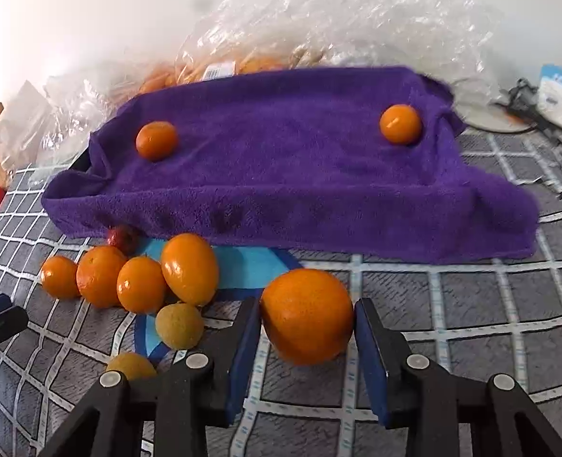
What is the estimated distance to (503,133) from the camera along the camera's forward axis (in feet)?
0.725

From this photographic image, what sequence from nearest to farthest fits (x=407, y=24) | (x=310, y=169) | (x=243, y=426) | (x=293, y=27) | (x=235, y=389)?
(x=235, y=389) → (x=243, y=426) → (x=310, y=169) → (x=407, y=24) → (x=293, y=27)

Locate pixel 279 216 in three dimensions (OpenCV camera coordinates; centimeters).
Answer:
(-0.1, -0.6, 15.8)

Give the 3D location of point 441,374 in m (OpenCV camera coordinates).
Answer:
(0.042, 0.039, 0.063)

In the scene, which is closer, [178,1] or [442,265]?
[442,265]

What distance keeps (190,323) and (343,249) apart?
89 millimetres

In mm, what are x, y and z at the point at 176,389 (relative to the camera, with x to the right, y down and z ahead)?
(-27, 40, 63)

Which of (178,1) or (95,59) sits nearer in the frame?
(178,1)

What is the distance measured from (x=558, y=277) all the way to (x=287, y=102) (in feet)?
0.949

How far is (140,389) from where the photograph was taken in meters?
0.067

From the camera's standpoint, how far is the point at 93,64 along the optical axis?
46.7 cm

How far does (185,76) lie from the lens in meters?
0.383

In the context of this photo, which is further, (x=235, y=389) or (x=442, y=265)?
(x=442, y=265)

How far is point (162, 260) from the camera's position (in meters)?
0.151

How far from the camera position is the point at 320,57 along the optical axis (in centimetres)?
30.8

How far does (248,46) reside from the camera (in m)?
0.359

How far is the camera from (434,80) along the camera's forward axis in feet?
0.828

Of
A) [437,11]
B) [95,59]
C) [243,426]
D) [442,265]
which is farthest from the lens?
[95,59]

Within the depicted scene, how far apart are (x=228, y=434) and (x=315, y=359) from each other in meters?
0.055

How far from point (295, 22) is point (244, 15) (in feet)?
0.232

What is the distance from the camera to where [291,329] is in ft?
0.322

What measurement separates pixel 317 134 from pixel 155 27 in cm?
41.6
